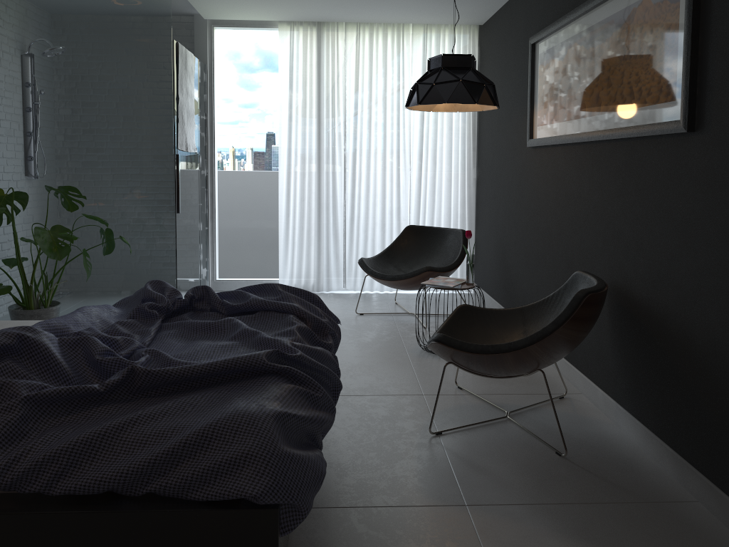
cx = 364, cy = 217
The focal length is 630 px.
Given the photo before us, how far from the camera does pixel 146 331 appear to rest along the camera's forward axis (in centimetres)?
250

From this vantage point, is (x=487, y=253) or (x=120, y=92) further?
(x=487, y=253)

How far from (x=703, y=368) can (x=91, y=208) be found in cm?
406

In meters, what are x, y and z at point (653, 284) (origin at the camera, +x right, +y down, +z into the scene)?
(1.21, 0.28, 2.63)

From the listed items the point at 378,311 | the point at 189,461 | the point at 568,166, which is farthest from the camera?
the point at 378,311

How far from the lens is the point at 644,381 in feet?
8.85

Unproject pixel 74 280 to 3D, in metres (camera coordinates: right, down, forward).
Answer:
(-2.16, 0.47, 4.68)

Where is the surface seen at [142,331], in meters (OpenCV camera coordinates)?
(-0.89, 0.45, 2.50)

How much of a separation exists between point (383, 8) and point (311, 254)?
2286 millimetres

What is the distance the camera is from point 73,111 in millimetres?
4580

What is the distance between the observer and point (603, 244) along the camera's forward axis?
312 cm

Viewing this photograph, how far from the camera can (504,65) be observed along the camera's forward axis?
4962 millimetres

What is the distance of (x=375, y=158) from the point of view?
5.83 meters

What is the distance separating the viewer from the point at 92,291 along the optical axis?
4694mm

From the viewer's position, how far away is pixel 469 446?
2709 millimetres

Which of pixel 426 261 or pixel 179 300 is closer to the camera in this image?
pixel 179 300

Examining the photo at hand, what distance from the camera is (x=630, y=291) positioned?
112 inches

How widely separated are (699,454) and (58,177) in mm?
4331

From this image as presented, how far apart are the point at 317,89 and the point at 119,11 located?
1.83 m

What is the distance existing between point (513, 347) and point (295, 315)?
914 mm

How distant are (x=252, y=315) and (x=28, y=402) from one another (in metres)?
0.99

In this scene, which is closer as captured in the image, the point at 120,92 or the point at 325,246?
the point at 120,92

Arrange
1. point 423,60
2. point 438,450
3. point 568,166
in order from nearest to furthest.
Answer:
point 438,450
point 568,166
point 423,60
